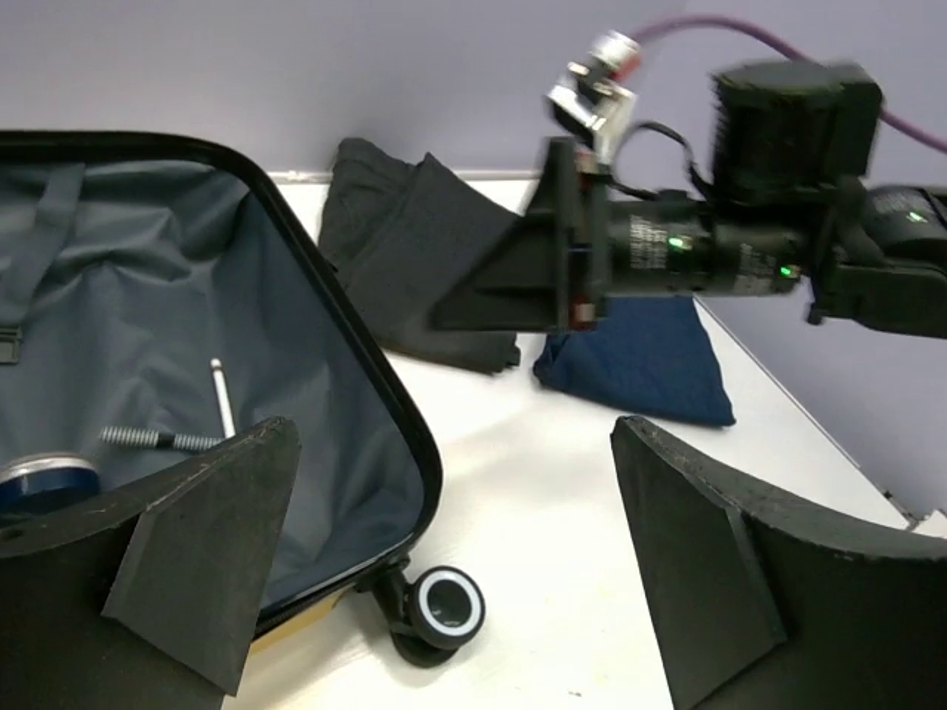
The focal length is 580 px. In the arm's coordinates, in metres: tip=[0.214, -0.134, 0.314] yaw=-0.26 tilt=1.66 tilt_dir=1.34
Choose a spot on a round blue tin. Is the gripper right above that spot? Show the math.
Round blue tin: pixel (33, 477)
Where the gripper would land: below the image
Error right in the image ≈ -0.203 m
Error up in the image ≈ 0.116 m
Image right, in the arm's axes = (cos(yaw), sin(yaw)) = (cos(-0.26), sin(-0.26)) = (0.966, -0.257)
Image up, in the arm's axes = (-sin(yaw), cos(yaw)) = (0.257, 0.966)
Move = error right × image right + error up × image up = -0.203 × (0.966, -0.257) + 0.116 × (0.257, 0.966) = (-0.166, 0.164) m
Goal = tip + move = (0.214, -0.134) + (-0.166, 0.164) = (0.048, 0.030) m
Distance to move = √((-0.166)² + 0.164²) = 0.233 m
Lined up (within 0.02 m)? 0.233 ≥ 0.02, so no
